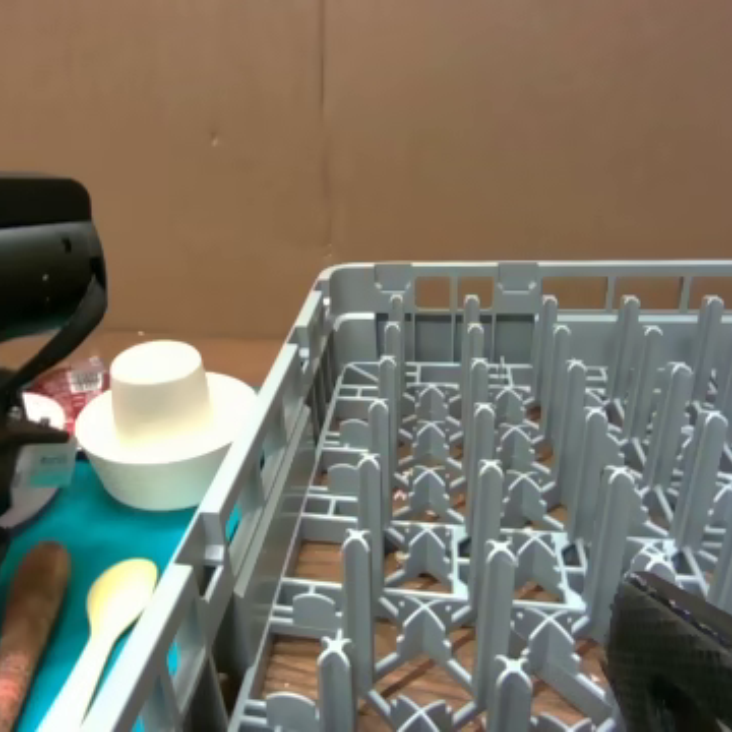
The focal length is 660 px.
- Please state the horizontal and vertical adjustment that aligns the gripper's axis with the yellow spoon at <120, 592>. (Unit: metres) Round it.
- The sideways and vertical offset from the gripper's axis to the yellow spoon at <120, 592> is 0.09 metres left and 0.18 metres down.
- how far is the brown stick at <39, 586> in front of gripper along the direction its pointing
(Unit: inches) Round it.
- The brown stick at <39, 586>: 7 inches.
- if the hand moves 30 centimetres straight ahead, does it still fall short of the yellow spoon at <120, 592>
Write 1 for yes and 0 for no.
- 0
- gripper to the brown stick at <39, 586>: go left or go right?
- Going by the photo, left.
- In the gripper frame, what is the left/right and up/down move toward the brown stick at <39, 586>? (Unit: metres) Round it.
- The in-plane displacement from the gripper axis to the brown stick at <39, 586> amounts to 0.13 metres left and 0.17 metres down.
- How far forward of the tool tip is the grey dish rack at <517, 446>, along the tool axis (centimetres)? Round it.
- About 29 centimetres along the axis.
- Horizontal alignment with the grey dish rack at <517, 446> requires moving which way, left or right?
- Right!
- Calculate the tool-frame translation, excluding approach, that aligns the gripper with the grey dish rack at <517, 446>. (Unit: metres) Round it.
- The gripper should go 0.14 metres right and 0.15 metres down.
